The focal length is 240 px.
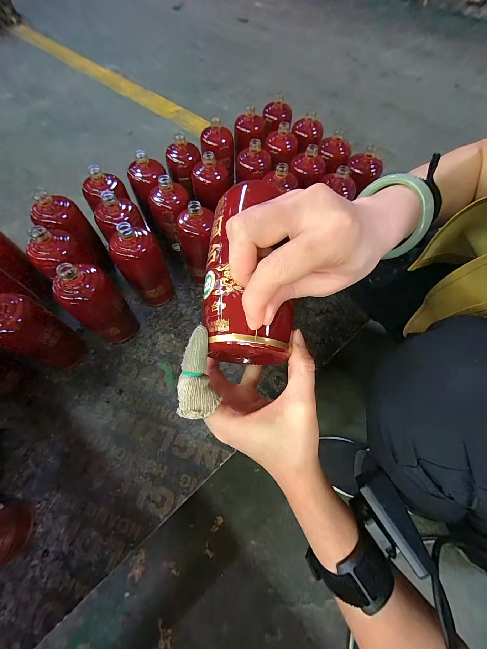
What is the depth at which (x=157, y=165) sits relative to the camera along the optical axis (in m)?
0.511

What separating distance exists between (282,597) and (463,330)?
0.510 m

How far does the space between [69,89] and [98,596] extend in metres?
1.897

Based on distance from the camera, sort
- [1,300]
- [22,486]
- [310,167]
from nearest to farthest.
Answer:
[1,300], [22,486], [310,167]

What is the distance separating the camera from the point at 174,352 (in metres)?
0.493

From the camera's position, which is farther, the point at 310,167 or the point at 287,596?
the point at 310,167

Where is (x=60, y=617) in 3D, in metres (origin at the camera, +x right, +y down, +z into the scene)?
(-0.247, 0.396, 0.319)

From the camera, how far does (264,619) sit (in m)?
0.384

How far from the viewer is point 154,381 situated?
46.3 centimetres

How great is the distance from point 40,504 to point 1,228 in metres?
0.867

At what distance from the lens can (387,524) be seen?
0.656ft

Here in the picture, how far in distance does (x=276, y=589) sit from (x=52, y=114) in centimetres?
188.1

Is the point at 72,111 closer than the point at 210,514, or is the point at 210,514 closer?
the point at 210,514

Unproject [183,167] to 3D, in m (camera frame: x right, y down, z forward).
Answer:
(-0.137, -0.358, 0.540)

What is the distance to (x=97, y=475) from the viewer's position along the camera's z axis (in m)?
0.392

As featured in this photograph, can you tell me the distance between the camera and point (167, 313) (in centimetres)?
53.5

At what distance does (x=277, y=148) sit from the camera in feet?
1.901

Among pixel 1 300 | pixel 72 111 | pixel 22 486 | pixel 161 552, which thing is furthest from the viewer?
pixel 72 111

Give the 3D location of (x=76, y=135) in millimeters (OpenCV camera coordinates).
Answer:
(-754, -852, 1064)

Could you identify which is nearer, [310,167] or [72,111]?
[310,167]

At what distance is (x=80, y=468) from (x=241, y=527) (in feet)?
0.997

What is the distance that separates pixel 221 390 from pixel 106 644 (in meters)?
0.506

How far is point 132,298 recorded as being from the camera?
55.3 centimetres
